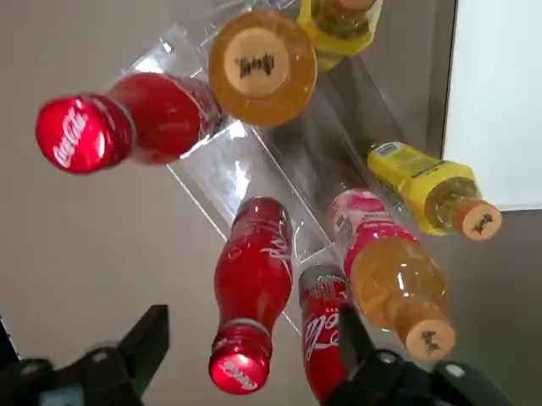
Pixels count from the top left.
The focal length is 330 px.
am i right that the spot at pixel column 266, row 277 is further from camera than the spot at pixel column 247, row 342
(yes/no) yes
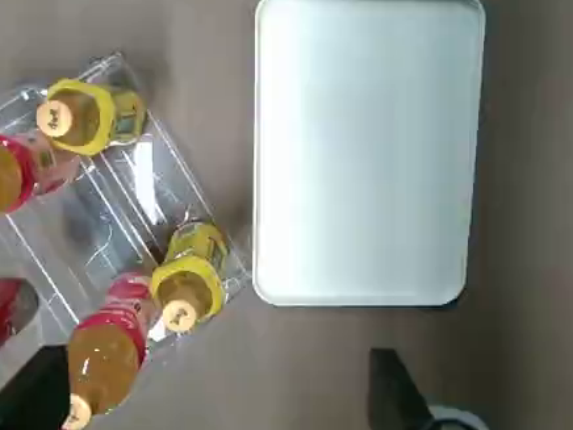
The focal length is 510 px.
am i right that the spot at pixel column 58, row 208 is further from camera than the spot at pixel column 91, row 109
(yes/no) yes
